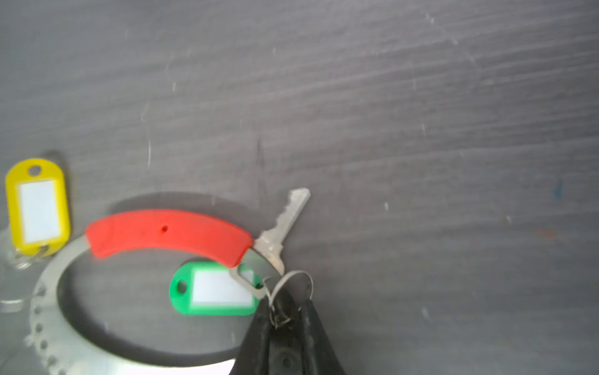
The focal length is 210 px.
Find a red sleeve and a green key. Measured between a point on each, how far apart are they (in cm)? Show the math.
Red sleeve: at (168, 232), depth: about 9.9 cm
Green key: at (213, 293), depth: about 9.9 cm
Difference in the image plane: about 3.5 cm
Depth difference = 9.9 - 9.9 = 0.0 cm
Total distance = sqrt(difference in the image plane^2 + depth difference^2) = sqrt(3.5^2 + 0.0^2) = 3.5 cm
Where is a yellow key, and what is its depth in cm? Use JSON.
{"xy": [38, 206], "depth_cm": 11.2}
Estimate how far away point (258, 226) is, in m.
0.107
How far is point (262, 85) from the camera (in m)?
0.117
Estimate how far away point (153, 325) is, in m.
0.105
